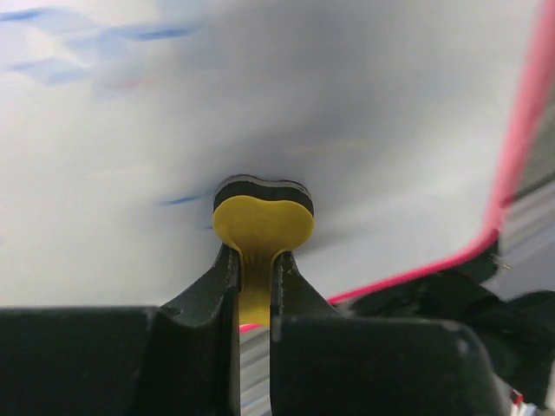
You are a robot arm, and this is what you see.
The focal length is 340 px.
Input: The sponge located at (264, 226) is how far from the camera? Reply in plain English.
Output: The distance from the camera to the sponge located at (264, 226) is 12 cm.
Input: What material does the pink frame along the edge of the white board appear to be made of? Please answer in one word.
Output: Plastic
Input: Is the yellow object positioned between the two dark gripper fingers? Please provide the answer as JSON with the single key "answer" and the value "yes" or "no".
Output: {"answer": "yes"}
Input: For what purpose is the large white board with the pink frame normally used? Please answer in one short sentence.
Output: It is normally used for writing or drawing with erasable markers.
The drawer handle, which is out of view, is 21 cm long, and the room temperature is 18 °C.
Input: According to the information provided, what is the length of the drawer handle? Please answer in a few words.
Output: 21 cm long
